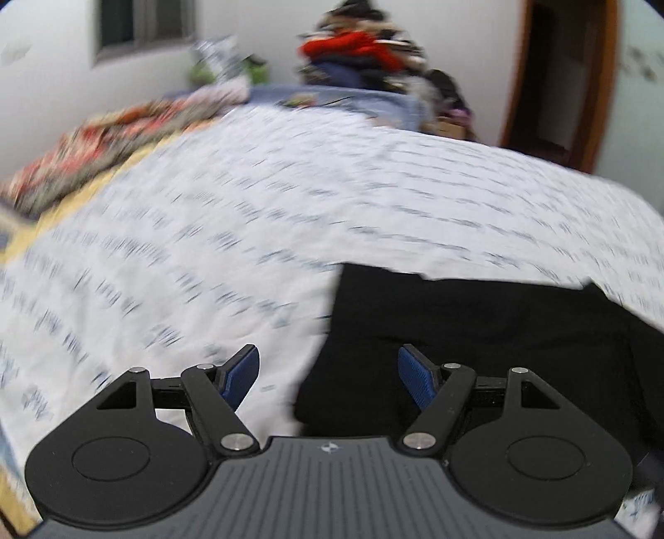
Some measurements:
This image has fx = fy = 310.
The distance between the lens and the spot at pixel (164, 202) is 38.4 cm.
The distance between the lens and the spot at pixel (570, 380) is 18.4 cm.
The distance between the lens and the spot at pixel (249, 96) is 128.7 cm.
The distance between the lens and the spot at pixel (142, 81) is 163.4 cm.
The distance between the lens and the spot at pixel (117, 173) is 50.7 cm.
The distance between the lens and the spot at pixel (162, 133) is 80.1 cm.
